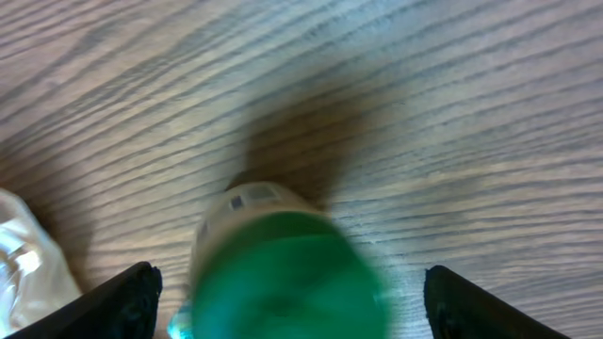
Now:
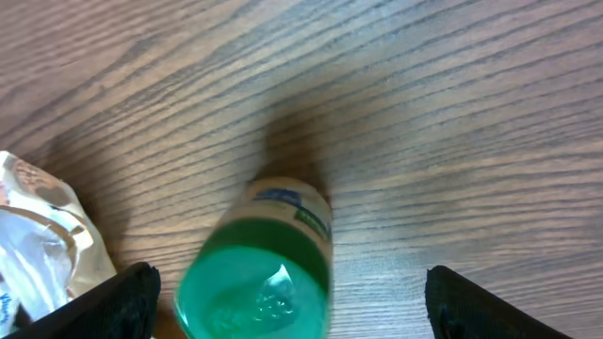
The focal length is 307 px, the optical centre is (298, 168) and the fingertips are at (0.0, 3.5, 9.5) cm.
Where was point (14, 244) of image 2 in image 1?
out of view
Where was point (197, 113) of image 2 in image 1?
[163, 113]
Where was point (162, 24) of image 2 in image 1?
[118, 10]
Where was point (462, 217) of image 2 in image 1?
[468, 231]
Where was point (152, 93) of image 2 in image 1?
[111, 90]
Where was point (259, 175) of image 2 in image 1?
[236, 184]
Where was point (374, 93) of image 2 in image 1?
[367, 89]
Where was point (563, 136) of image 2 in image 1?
[586, 137]
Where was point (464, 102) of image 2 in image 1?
[471, 98]
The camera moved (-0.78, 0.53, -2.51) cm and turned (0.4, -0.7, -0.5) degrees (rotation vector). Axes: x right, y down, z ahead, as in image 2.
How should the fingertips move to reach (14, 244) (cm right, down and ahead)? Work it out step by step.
Match in image 1: out of view, so can't triangulate
Depth by eye: about 18.4 cm
Right of the camera: about -17.3 cm
Down from the camera: about 4.6 cm
Offset = (right, down, depth) - fingertips = (-17.3, 4.6, 18.4) - (0.0, 3.5, 9.5) = (-17.3, 1.1, 8.9) cm
Would closing now pinch that exact spot? no
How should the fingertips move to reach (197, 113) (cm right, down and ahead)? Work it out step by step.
Match in image 1: (163, 113)
Lens distortion: small
Corrected for the turn = (163, 113) rotated by (-0.4, 0.7, 0.5) degrees = (168, 114)
Disparity in x = 168 - 197 = -29 px
Pixels from centre = 168 - 298 = -130 px
Depth = (focal length * move right - pixels from centre * move ahead) / disparity = (307 * (-0.78) - (-130) * (-2.51)) / (-29) = (-239.46 - 326.3) / (-29) = -565.76 / (-29) = 19.5 cm
Right of the camera = (x - centre x) * depth / focal length = (197 - 298) * 19.5 / 307 = -6.4 cm
Down from the camera = (y - centre y) * depth / focal length = (113 - 168) * 19.5 / 307 = -3.5 cm
Offset = (right, down, depth) - fingertips = (-6.4, -3.5, 19.5) - (0.0, 3.5, 9.5) = (-6.4, -7.0, 10.0) cm
Would closing now pinch that exact spot? no
